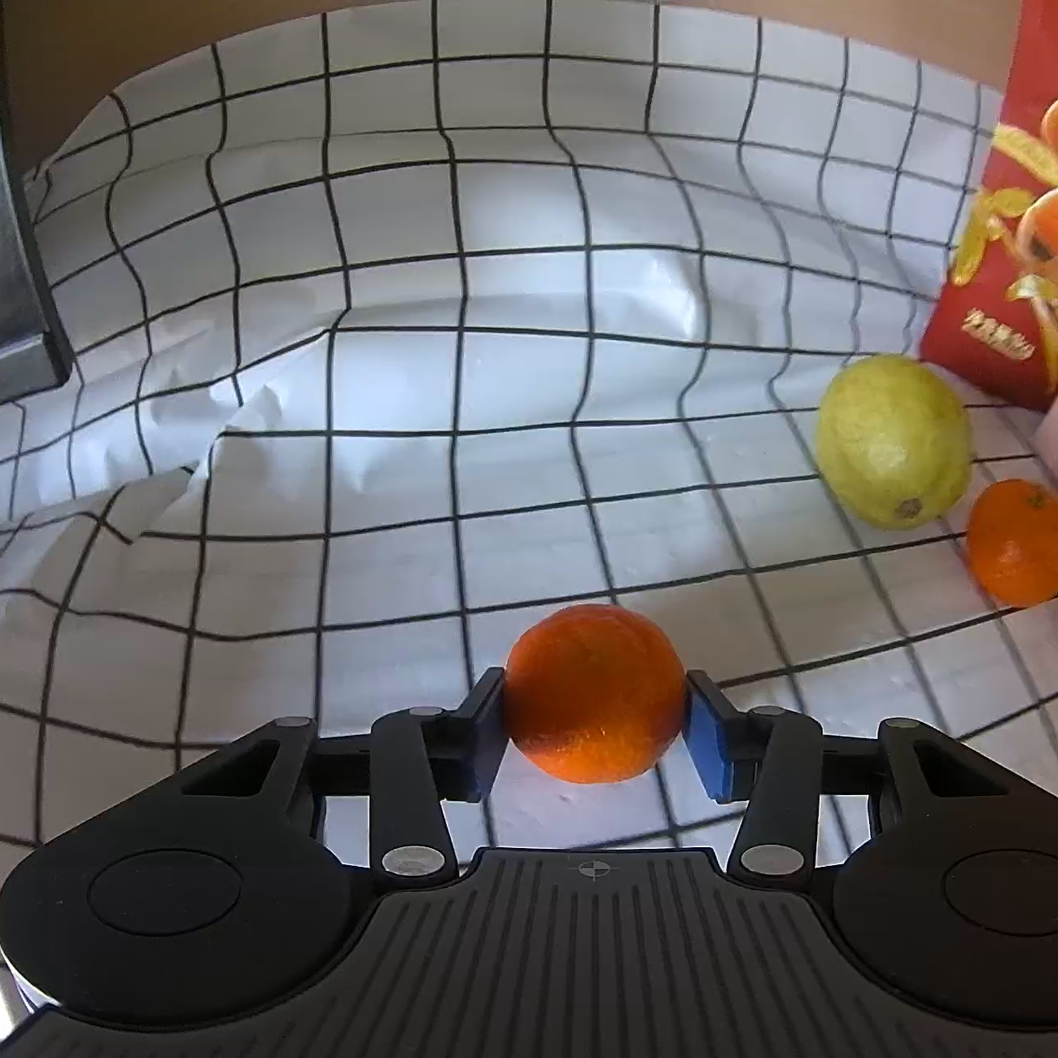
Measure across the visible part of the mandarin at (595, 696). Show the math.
Real size: about 4.2 cm
Endpoints: (595, 605), (595, 784)
Apparent size = 784 - 605 = 179 px
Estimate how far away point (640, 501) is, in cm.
21.6
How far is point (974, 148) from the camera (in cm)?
23.7
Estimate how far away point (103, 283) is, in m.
0.175
